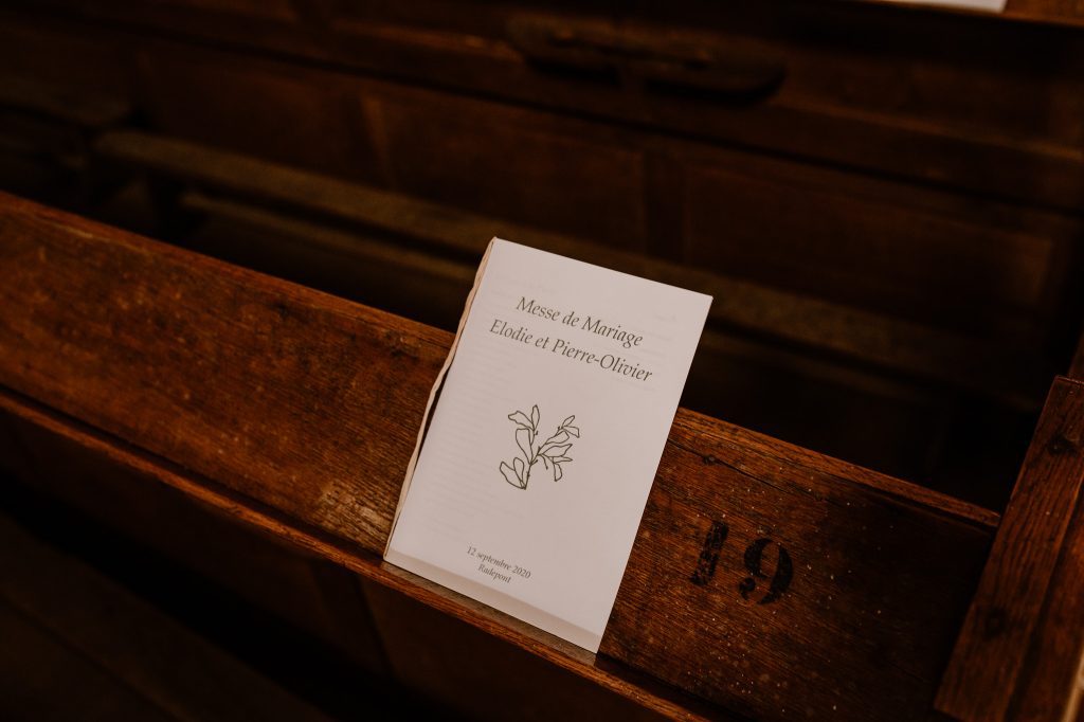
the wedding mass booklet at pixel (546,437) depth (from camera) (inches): 27
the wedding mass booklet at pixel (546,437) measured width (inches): 5
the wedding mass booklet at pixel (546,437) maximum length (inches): 8
